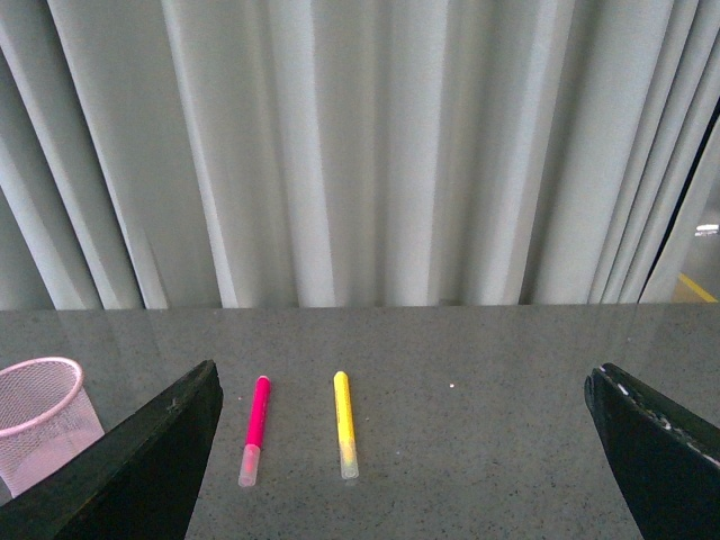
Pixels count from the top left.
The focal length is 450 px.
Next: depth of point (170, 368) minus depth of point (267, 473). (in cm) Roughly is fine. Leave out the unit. 14
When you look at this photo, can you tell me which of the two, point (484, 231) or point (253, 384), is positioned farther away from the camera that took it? point (484, 231)
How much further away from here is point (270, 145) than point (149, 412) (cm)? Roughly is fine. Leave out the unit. 53
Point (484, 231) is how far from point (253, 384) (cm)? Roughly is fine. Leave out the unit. 38
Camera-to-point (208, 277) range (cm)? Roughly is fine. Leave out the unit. 71
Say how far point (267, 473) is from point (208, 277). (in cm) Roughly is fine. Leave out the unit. 37
